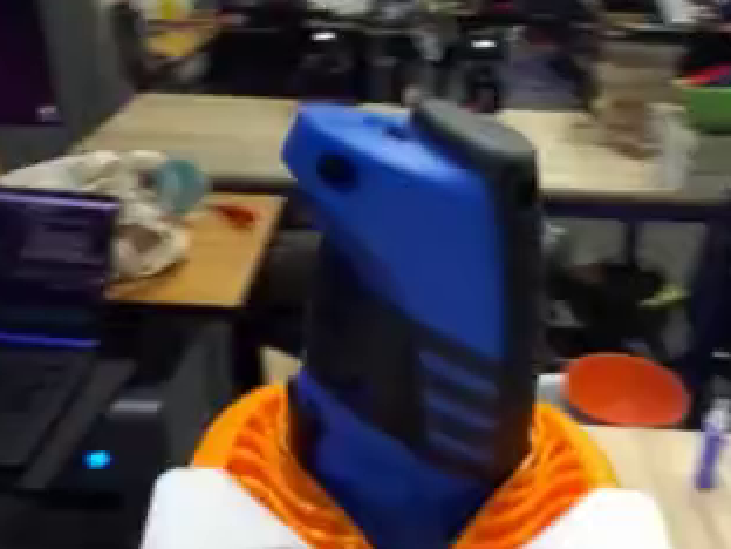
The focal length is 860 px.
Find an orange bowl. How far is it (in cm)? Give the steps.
Pixel: (624, 390)
Edge pixels: (566, 382), (687, 399)
Size in pixels = √((687 - 566)² + (399 - 382)²) = 122 px
Actual size ≈ 15.1 cm
Depth = focal length × actual size / size in pixels = 860 × 15.1 / 122 = 106.4 cm
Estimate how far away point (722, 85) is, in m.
2.116
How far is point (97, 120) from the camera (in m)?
2.661
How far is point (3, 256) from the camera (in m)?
0.998
